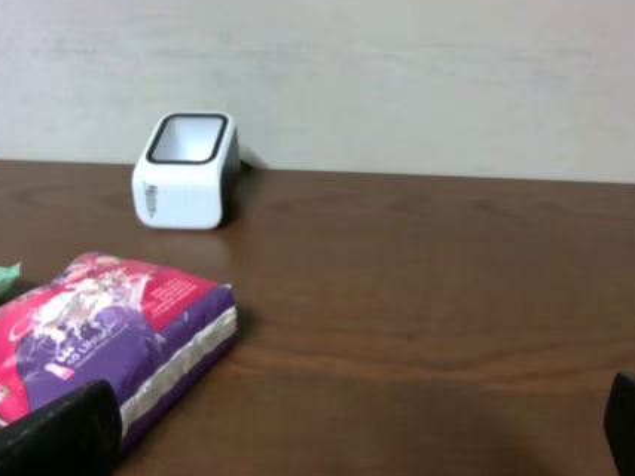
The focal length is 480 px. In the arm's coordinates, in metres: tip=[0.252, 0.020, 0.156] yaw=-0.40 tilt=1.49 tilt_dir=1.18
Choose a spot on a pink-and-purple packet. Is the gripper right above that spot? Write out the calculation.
Pink-and-purple packet: at (130, 323)
Spot straight below the gripper: below the image
Offset right in the image ~ -0.131 m
Offset up in the image ~ 0.150 m
Image right, in the arm's axes = (cos(yaw), sin(yaw)) = (cos(-0.40), sin(-0.40)) = (0.921, -0.389)
Image up, in the arm's axes = (-sin(yaw), cos(yaw)) = (0.389, 0.921)
Move = offset right * image right + offset up * image up = -0.131 * (0.921, -0.389) + 0.150 * (0.389, 0.921) = (-0.062, 0.189) m
Target = tip + move = (0.252, 0.020) + (-0.062, 0.189) = (0.190, 0.209) m
Length of the move = sqrt((-0.062)**2 + 0.189**2) = 0.199 m
Lined up (within 0.02 m)? 0.199 >= 0.02, so no
